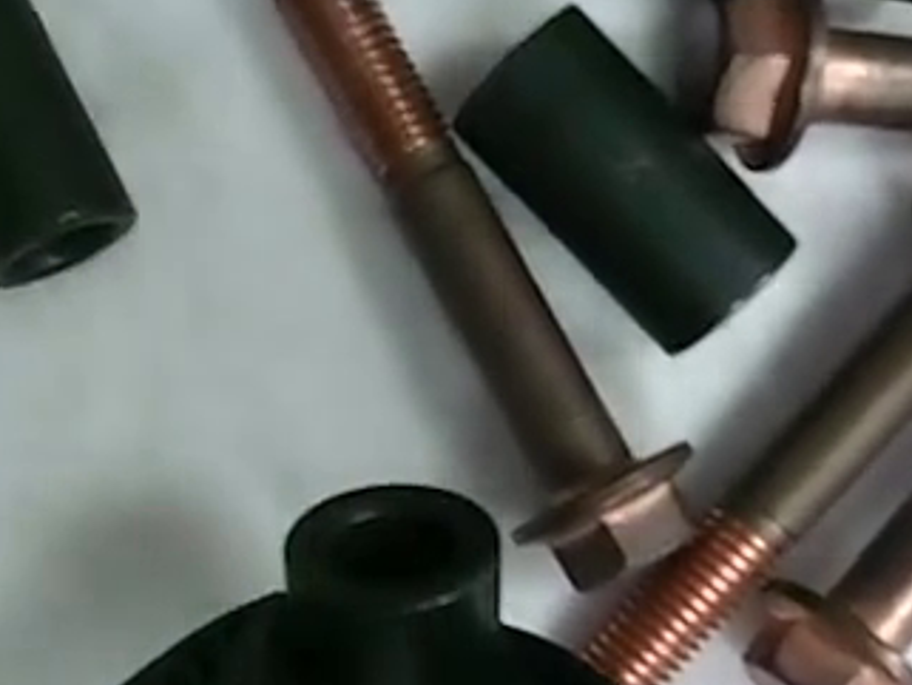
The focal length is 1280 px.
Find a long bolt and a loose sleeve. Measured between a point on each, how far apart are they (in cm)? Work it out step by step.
Long bolt: pixel (487, 254), depth ≈ 13.9 cm
Loose sleeve: pixel (615, 180), depth ≈ 13.3 cm
Gap in the image plane ≈ 1.5 cm
Depth gap = 13.9 − 13.3 = 0.6 cm
Straight-line distance = √(gap in the image plane² + depth gap²) = √(1.5² + 0.6²) = 1.6 cm
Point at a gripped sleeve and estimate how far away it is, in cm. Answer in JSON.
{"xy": [396, 561], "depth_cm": 12.5}
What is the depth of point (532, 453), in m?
0.14
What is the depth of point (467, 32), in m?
0.15
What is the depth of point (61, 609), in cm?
14.0
